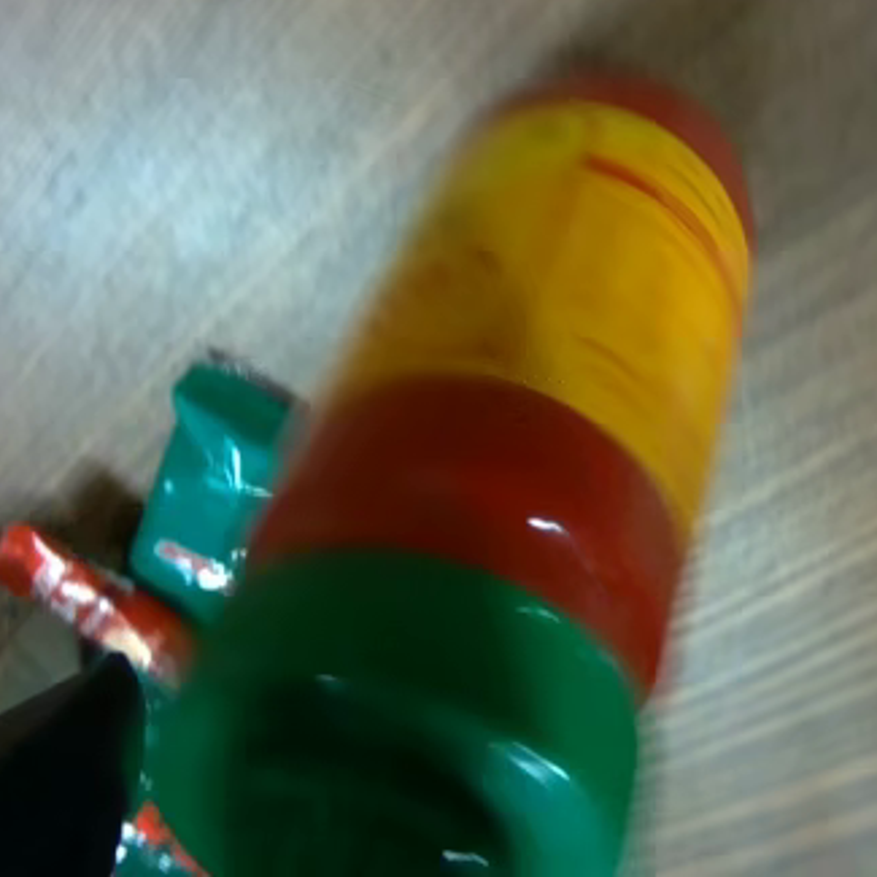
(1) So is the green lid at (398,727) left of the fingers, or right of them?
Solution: Left.
